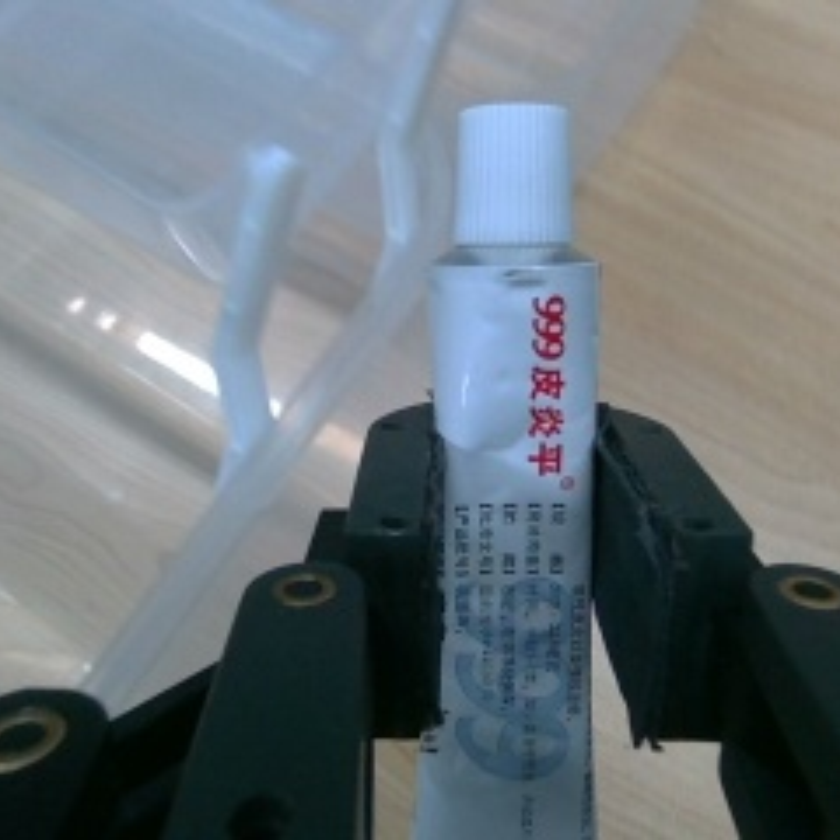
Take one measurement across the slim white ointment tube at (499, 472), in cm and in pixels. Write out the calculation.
Physical span ~ 1.7 cm
Edge pixels: (445, 472), (588, 473)
Span in the image = sqrt((588 - 445)**2 + (473 - 472)**2) = 143 px
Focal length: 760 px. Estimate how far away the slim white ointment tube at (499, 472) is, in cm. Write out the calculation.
Depth = focal length * physical span / span in the image = 760 * 1.7 / 143 = 9.0 cm
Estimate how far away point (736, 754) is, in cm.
7.2
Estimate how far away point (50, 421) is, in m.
0.27
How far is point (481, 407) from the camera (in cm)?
9.0
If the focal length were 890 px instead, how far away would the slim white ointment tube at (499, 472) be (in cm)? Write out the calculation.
Depth = focal length * physical span / span in the image = 890 * 1.7 / 143 = 10.6 cm
